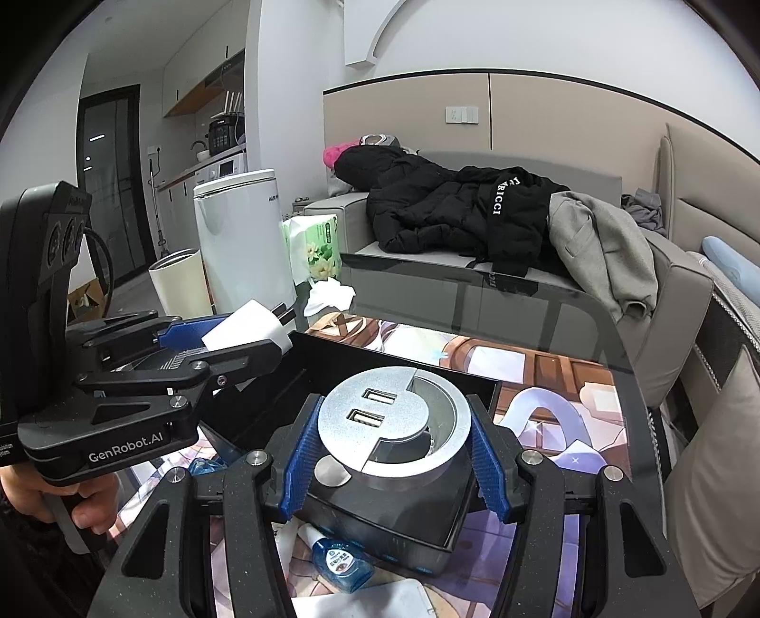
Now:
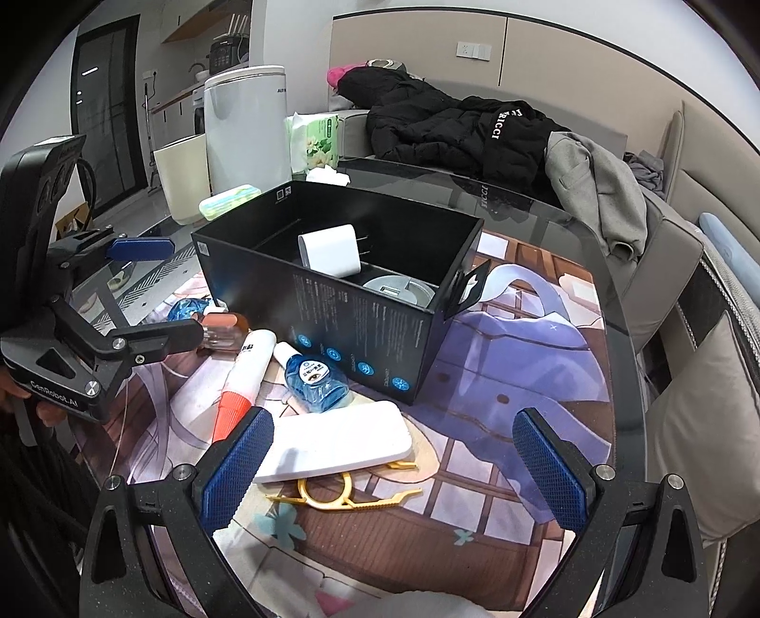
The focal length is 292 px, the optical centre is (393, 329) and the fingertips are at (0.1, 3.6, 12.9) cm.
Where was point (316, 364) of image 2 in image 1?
[341, 553]
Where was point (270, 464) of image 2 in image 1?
out of view
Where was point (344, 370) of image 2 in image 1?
[368, 552]
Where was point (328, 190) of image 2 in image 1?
[332, 348]
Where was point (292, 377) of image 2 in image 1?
[320, 566]
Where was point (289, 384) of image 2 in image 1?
[317, 566]
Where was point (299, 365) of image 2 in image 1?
[325, 553]
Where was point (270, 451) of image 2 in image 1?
out of view
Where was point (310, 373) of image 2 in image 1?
[337, 563]
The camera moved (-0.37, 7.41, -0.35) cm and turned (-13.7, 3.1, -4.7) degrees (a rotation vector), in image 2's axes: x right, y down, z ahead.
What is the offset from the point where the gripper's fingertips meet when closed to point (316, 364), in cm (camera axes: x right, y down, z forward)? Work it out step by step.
Same point in image 1: (341, 553)
Lens distortion: too large to triangulate
Depth ~ 16.3 cm
Right of the camera ~ -4.5 cm
Down from the camera ~ 2.0 cm
From the fingertips = (right, down, depth) - fingertips = (-4.5, 2.0, 16.3) - (0.1, 3.6, 12.9) = (-4.6, -1.6, 3.4) cm
Would the fingertips close on that exact spot? no
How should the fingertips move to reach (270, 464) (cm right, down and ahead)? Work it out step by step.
Same point in image 1: out of view, so can't triangulate
Depth ~ 12.0 cm
Right of the camera ~ -5.9 cm
Down from the camera ~ 6.4 cm
From the fingertips = (right, down, depth) - fingertips = (-5.9, 6.4, 12.0) - (0.1, 3.6, 12.9) = (-6.0, 2.8, -0.9) cm
Would the fingertips close on that exact spot? no
